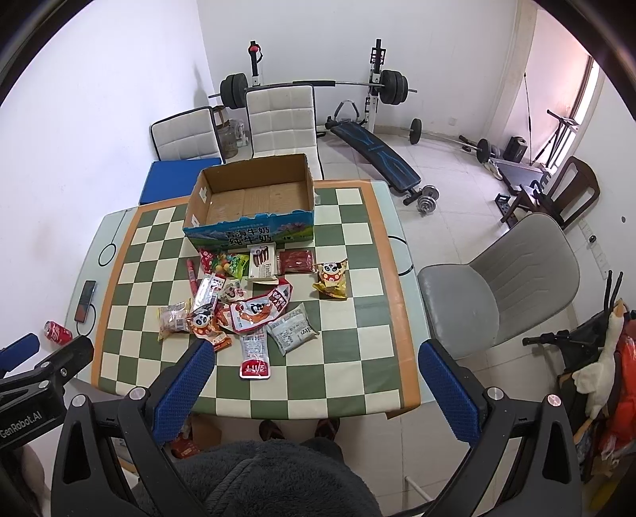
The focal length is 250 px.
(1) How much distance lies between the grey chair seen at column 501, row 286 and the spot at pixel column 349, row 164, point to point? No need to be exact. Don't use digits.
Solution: one thousand six hundred thirty-six millimetres
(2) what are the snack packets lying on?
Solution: a green and white checkered board on the table
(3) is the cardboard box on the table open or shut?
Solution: open
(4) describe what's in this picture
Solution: A robot or gripper view of a table with snack packets and a cardboard box on a checkered surface, with chairs and gym equipment in a white room behind.
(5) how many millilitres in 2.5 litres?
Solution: 2500 ml
